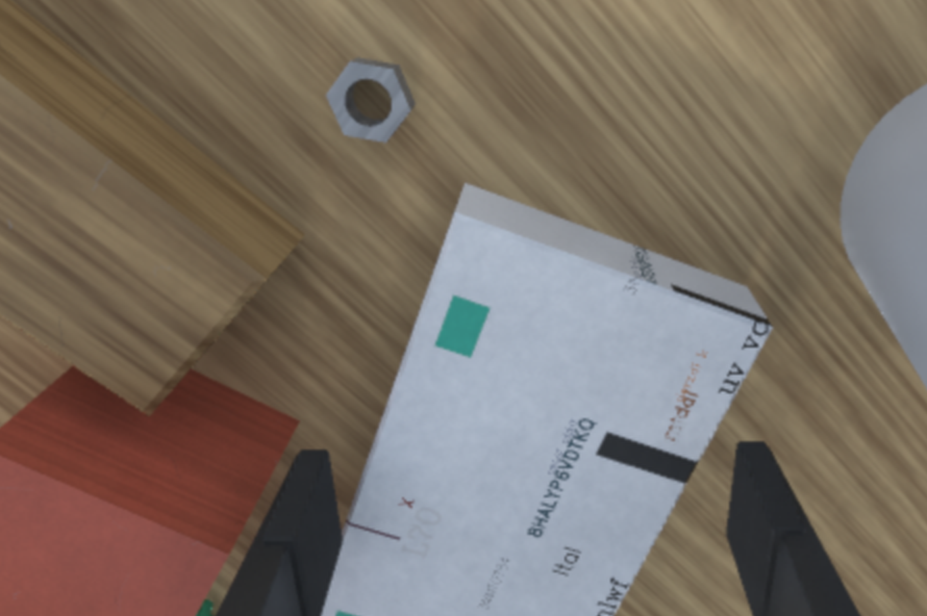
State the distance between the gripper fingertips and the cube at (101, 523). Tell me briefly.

Estimated at 75 mm.

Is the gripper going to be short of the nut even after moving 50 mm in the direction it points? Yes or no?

no

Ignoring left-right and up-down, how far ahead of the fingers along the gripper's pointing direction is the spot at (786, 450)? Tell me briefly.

Roughly 20 mm ahead of the tips.

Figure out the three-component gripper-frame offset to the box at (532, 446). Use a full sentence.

Move the gripper 0 mm left, 10 mm up and 1 mm forward.

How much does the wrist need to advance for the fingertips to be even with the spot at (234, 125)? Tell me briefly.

26 mm more.

